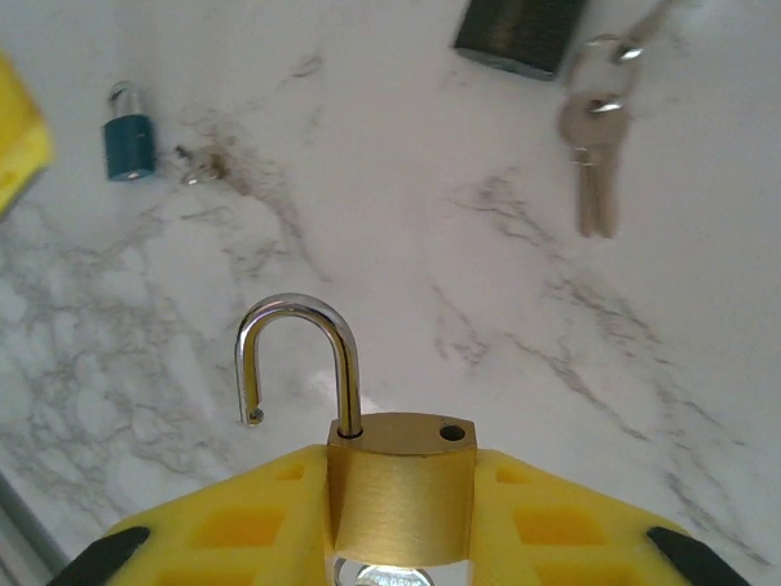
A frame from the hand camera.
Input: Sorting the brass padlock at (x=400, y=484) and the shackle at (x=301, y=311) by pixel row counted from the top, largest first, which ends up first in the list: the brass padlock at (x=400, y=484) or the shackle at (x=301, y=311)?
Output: The brass padlock.
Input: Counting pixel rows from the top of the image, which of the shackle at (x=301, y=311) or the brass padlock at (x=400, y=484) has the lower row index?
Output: The shackle.
